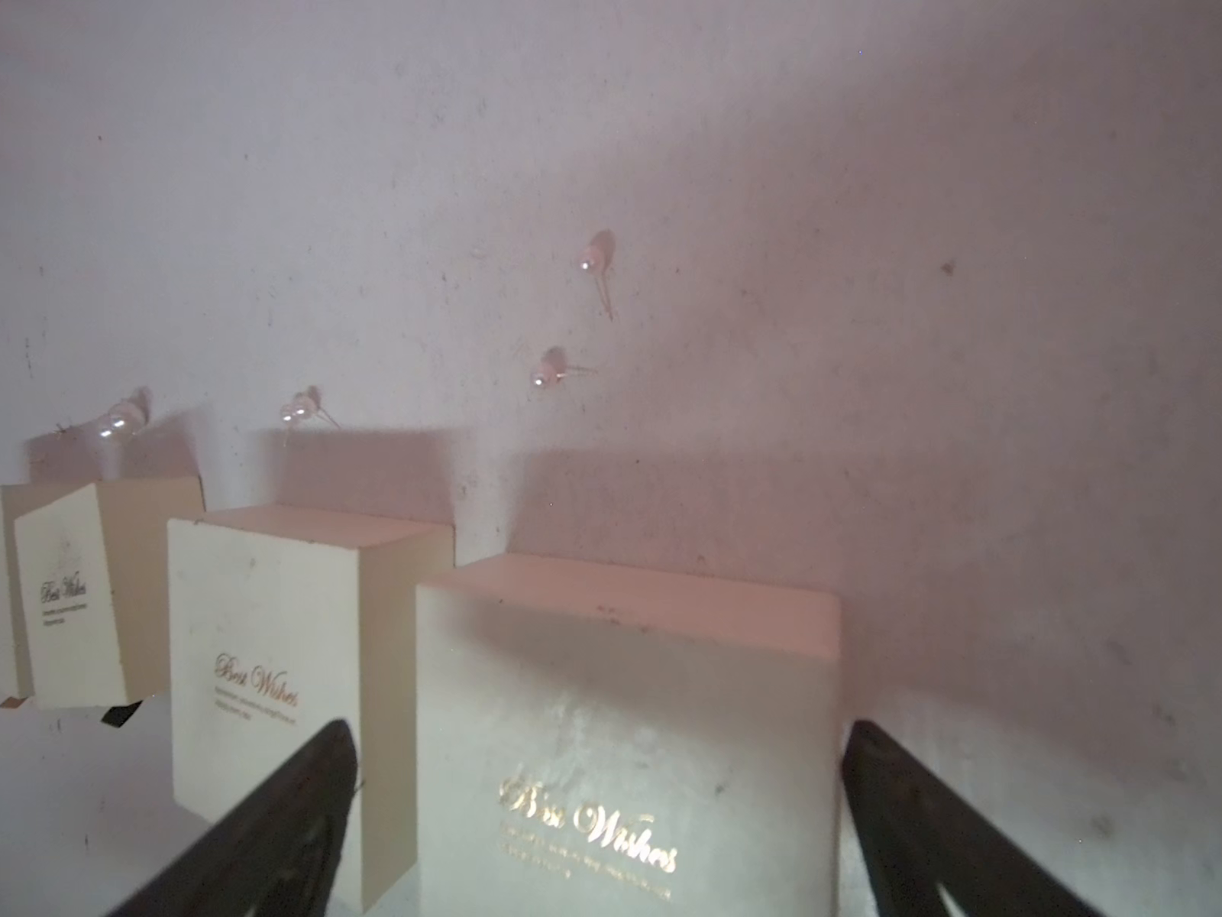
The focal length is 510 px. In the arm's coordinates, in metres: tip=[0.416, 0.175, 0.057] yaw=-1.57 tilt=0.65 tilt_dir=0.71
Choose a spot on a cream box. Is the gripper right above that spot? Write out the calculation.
Cream box: at (90, 542)
Where the gripper would land: (603, 748)
Gap right in the image ≈ -0.221 m
Gap up in the image ≈ 0.020 m
Image right, in the arm's axes = (cos(yaw), sin(yaw)) = (cos(-1.57), sin(-1.57)) = (0.001, -1.000)
Image up, in the arm's axes = (-sin(yaw), cos(yaw)) = (1.000, 0.001)
Move = gap right × image right + gap up × image up = -0.221 × (0.001, -1.000) + 0.020 × (1.000, 0.001) = (0.020, 0.221) m
Target = tip + move = (0.416, 0.175) + (0.020, 0.221) = (0.436, 0.396) m
Length of the move = √(0.020² + 0.221²) = 0.222 m
Lined up (within 0.02 m)? 0.222 ≥ 0.02, so no
